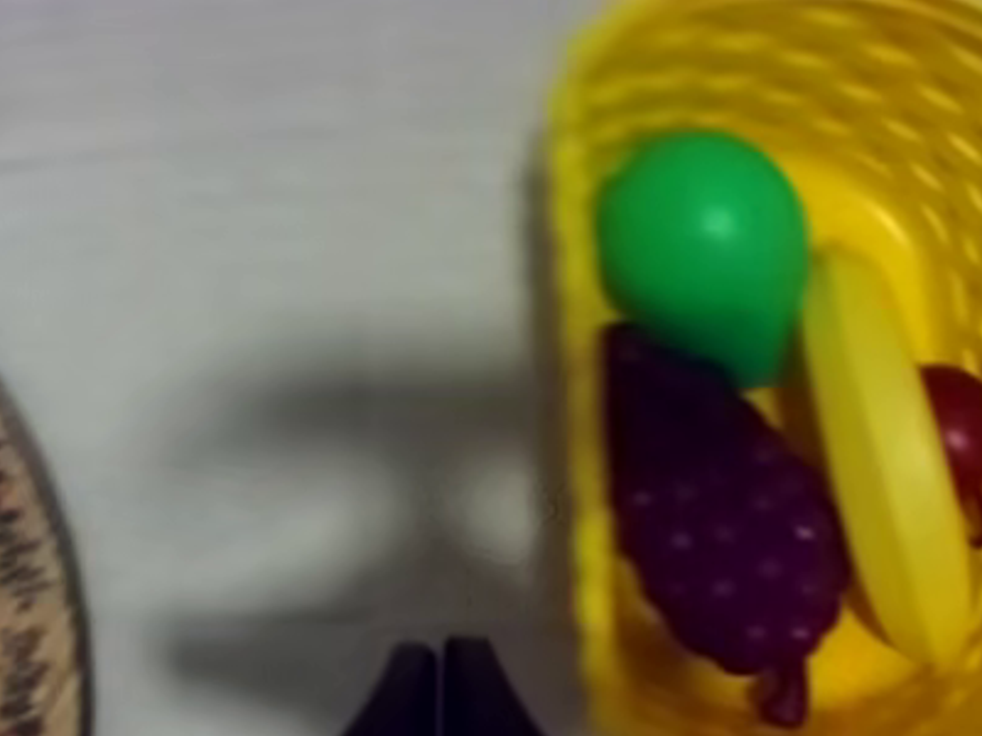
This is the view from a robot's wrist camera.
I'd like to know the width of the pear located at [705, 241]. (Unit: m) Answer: Probably around 0.067 m.
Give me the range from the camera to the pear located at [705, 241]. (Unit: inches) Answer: The camera is 10.1 in from the pear located at [705, 241].
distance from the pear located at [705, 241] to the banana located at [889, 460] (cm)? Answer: About 8.1 cm, straight-line.
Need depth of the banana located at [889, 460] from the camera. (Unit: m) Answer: I'd estimate 0.253 m.
